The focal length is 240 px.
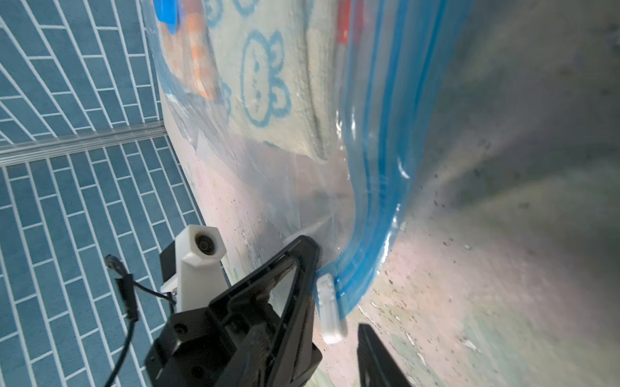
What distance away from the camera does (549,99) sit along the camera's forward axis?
72mm

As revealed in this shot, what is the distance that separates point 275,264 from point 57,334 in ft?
2.330

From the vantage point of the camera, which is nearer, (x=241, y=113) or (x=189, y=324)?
(x=189, y=324)

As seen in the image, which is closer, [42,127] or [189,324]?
[189,324]

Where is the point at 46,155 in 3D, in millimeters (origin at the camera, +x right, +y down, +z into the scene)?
(-701, -94, 625)

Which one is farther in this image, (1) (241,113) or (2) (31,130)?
(2) (31,130)

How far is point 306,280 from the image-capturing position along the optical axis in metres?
0.138

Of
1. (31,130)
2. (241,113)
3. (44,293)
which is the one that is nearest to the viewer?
(241,113)

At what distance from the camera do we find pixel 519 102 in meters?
0.078

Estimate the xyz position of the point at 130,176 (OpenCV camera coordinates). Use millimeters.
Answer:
(-533, -47, 700)

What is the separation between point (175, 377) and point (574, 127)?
178 millimetres

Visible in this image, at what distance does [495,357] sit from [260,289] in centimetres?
12.3

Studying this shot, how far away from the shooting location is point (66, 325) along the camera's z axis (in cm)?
53.2

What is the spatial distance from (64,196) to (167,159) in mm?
262

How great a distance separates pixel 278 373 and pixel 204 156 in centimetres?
39.2

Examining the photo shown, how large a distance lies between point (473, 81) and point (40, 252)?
86.2 cm

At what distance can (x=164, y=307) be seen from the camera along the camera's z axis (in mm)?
623

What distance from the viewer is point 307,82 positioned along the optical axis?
4.84 inches

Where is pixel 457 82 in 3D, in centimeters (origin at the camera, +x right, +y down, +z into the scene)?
(5.4, -3.8, 9.0)

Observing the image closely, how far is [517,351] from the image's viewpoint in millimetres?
101

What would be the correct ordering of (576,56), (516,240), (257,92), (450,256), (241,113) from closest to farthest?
1. (576,56)
2. (516,240)
3. (450,256)
4. (257,92)
5. (241,113)

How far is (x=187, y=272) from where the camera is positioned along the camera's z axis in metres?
0.173

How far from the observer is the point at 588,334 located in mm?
81
